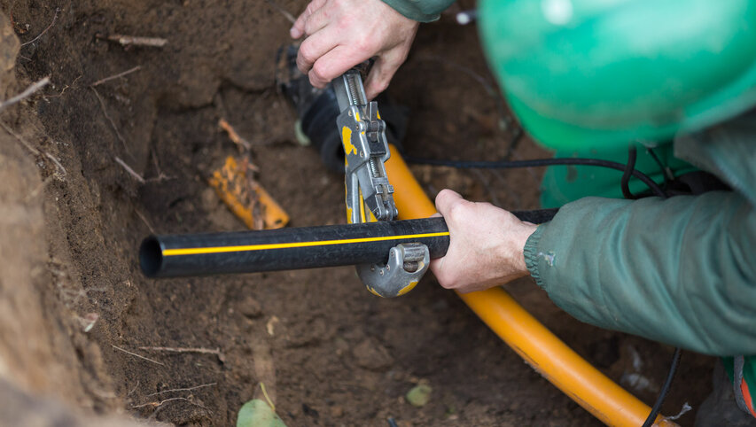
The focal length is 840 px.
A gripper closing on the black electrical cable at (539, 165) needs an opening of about 9 mm.
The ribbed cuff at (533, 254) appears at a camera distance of 782 mm.
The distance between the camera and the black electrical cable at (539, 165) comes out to 997 mm.
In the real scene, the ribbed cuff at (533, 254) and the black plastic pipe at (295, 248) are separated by 222 mm, point to point.
